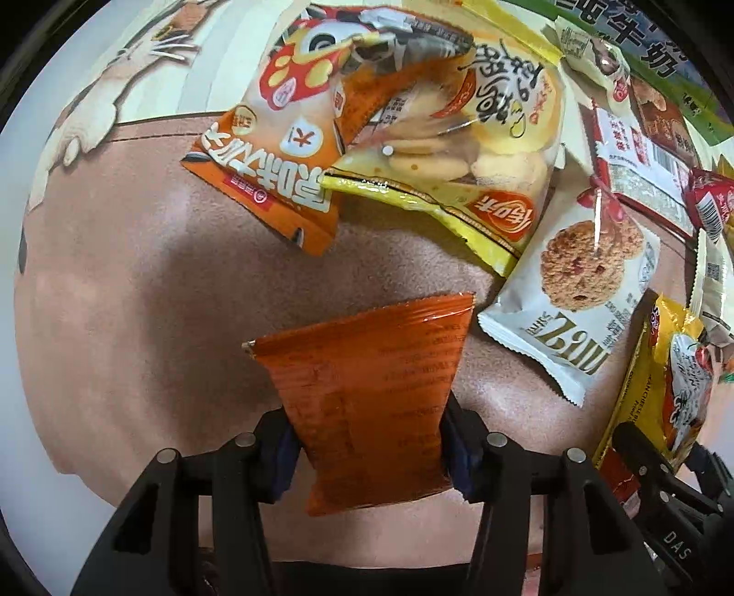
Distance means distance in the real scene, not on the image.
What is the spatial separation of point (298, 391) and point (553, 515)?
0.269ft

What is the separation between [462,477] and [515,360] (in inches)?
3.25

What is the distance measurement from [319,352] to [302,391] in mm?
13

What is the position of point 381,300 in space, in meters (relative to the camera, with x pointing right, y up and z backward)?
(0.007, 0.003, -0.127)

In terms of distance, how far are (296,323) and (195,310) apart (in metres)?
0.058

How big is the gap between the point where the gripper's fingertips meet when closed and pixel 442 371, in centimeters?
6.1

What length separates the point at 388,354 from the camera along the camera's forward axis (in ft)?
0.246

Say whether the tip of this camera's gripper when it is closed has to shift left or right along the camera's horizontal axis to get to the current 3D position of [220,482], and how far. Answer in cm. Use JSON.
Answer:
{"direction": "left", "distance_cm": 3.5}

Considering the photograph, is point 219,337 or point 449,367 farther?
point 219,337

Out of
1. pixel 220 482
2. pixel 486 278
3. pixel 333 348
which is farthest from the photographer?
pixel 486 278

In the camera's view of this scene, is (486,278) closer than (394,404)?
No

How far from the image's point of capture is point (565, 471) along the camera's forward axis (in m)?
0.052

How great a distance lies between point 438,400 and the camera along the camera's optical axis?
0.078m

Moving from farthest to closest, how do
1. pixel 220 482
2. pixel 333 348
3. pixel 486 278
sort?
pixel 486 278
pixel 333 348
pixel 220 482

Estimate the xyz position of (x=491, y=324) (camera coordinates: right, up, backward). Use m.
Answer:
(0.057, -0.007, -0.119)

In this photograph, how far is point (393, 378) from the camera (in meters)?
0.076

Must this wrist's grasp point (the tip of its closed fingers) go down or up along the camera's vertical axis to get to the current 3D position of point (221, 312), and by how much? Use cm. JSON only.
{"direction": "up", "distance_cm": 3.3}

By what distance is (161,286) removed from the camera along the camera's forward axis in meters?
0.128

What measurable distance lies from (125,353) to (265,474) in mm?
144

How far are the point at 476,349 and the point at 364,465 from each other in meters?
0.078

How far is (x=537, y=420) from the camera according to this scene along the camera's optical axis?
130mm

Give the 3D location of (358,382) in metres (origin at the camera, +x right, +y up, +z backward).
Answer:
(-0.002, -0.020, -0.077)

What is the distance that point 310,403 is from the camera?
0.256 ft

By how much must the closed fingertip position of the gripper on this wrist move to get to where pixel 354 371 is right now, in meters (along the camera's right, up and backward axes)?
(-0.003, 0.018, 0.055)

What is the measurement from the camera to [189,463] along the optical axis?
6.3 centimetres

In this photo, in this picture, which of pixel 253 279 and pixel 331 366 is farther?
pixel 253 279

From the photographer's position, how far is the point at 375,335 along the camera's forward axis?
75mm
